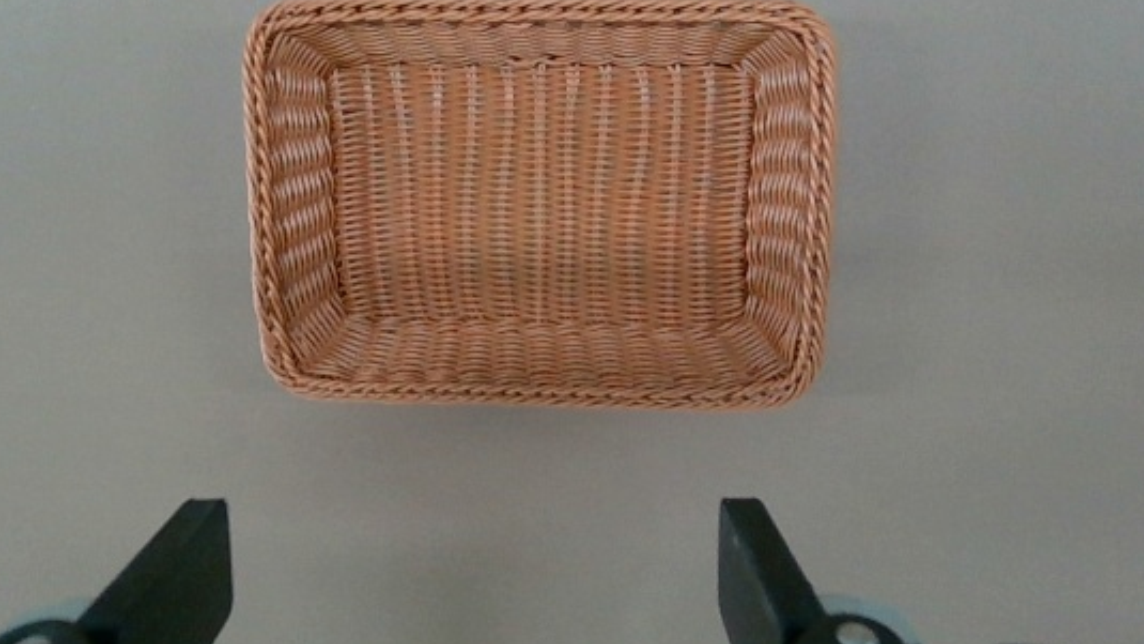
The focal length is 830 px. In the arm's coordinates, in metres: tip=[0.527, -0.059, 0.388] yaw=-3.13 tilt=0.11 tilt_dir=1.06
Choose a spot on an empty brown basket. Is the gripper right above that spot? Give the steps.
Empty brown basket: at (539, 369)
Going straight down, the gripper lands at: (546, 188)
Error right in the image ≈ -0.004 m
Error up in the image ≈ -0.112 m
Image right, in the arm's axes = (cos(yaw), sin(yaw)) = (cos(-3.13), sin(-3.13)) = (-1.000, -0.012)
Image up, in the arm's axes = (-sin(yaw), cos(yaw)) = (0.012, -1.000)
Move = error right * image right + error up * image up = -0.004 * (-1.000, -0.012) + (-0.112) * (0.012, -1.000) = (0.003, 0.112) m
New position = tip + move = (0.527, -0.059) + (0.003, 0.112) = (0.530, 0.053) m
Length of the move = sqrt(0.003^2 + 0.112^2) = 0.112 m
Lined up (within 0.02 m)? 0.112 >= 0.02, so no
